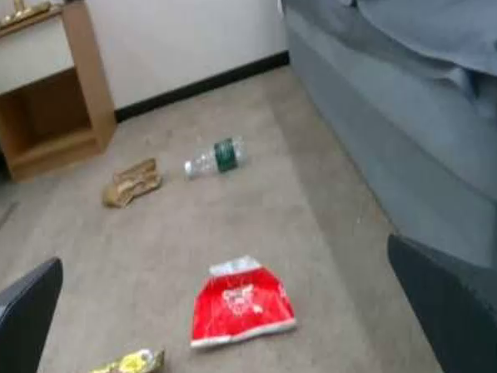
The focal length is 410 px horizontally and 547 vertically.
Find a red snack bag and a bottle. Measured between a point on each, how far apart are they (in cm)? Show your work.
Red snack bag: pixel (242, 302), depth ≈ 65.8 cm
Bottle: pixel (226, 156), depth ≈ 114.6 cm
Offset across the image ≈ 22.4 cm
Depth offset = 114.6 - 65.8 = 48.8 cm
Total distance = √(offset across the image² + depth offset²) = √(22.4² + 48.8²) = 53.7 cm
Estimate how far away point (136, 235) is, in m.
1.032
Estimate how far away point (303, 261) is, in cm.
75.6
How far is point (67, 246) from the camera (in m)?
1.107
